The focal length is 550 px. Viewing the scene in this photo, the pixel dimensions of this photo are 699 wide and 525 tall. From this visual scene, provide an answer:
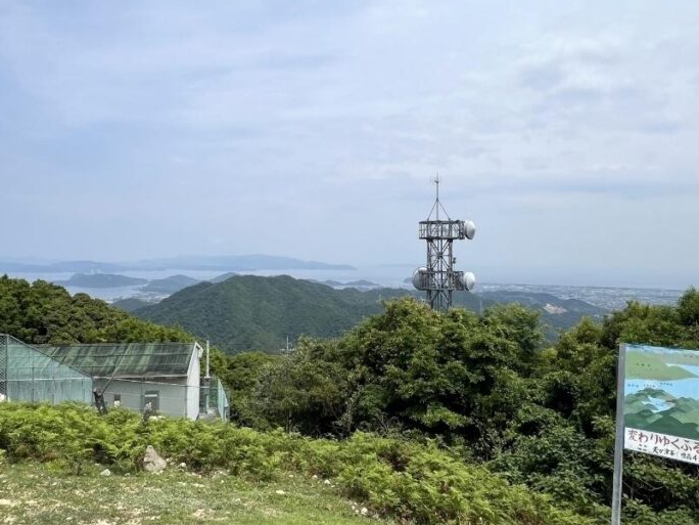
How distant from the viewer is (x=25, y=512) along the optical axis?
5.34m

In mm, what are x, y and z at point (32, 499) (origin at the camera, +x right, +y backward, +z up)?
(-3307, -5730, -2471)

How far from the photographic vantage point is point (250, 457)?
26.9 feet

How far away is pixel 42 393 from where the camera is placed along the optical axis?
12.4m

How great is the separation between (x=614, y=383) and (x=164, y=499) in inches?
351

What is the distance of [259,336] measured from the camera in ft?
259

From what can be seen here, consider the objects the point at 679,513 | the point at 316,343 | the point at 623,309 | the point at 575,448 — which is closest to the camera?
the point at 679,513

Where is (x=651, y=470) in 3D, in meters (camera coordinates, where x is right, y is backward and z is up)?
(5.00, -9.42, -3.44)

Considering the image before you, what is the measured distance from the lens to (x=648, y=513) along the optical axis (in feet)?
28.1

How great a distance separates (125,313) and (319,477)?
4313 centimetres

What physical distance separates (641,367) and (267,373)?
45.5 feet

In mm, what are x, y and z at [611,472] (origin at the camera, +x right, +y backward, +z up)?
(4598, -9956, -3685)

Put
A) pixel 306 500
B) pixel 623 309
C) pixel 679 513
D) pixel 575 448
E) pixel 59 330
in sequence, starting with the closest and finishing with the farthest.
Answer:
pixel 306 500, pixel 679 513, pixel 575 448, pixel 623 309, pixel 59 330

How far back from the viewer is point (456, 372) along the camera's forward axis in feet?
45.9

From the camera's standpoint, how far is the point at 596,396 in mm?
11680

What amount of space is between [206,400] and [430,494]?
1457 cm

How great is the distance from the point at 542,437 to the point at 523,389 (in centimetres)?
223

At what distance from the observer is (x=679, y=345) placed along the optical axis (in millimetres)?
10848

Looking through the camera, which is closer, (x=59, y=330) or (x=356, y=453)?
(x=356, y=453)

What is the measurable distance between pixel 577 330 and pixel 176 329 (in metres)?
32.5

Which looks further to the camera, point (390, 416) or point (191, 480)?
point (390, 416)

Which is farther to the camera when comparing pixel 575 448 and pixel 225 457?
pixel 575 448

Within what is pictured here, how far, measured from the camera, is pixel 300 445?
9.67 meters
